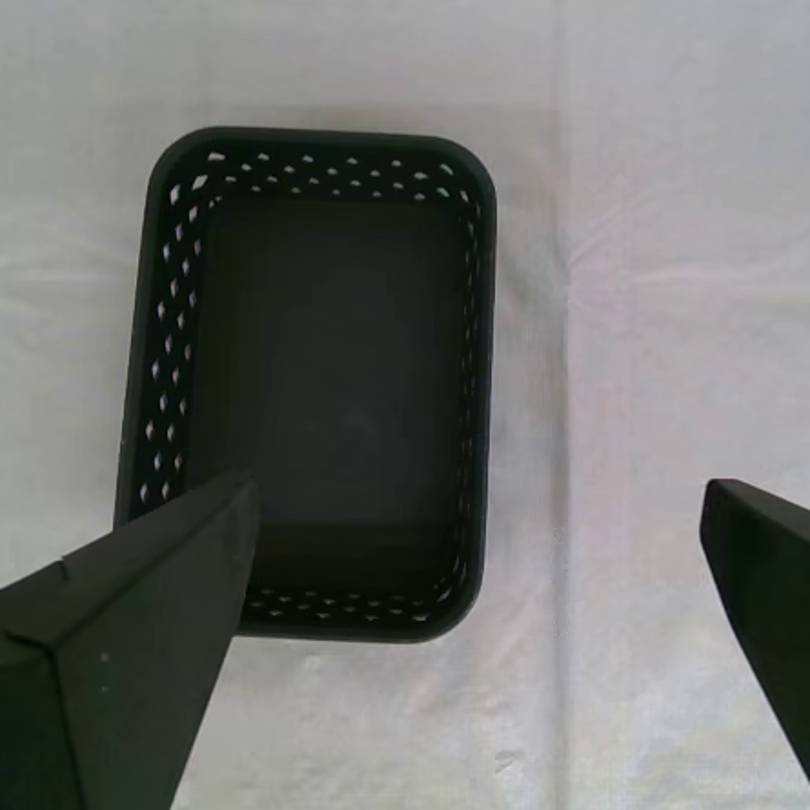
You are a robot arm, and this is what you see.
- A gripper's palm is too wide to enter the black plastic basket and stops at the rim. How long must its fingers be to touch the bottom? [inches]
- 2.1 in.
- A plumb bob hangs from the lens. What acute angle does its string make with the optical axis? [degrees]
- 4°.
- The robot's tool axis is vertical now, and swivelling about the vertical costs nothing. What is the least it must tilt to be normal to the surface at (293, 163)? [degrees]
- 86°.
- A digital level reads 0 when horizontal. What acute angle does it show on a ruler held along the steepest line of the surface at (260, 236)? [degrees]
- 1°.
